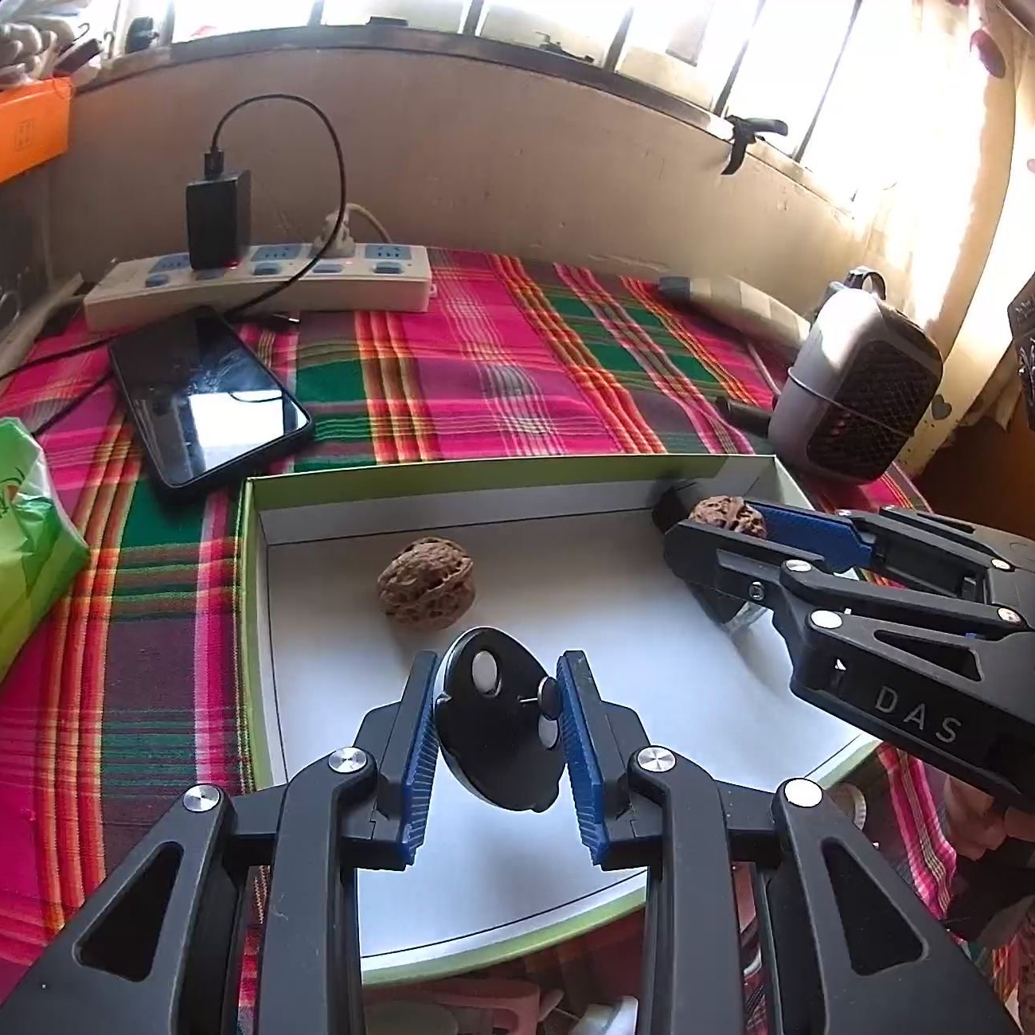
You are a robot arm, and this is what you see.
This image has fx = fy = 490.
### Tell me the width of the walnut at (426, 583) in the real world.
Around 3.1 cm.

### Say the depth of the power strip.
Around 28.0 cm.

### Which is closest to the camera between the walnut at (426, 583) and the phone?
The walnut.

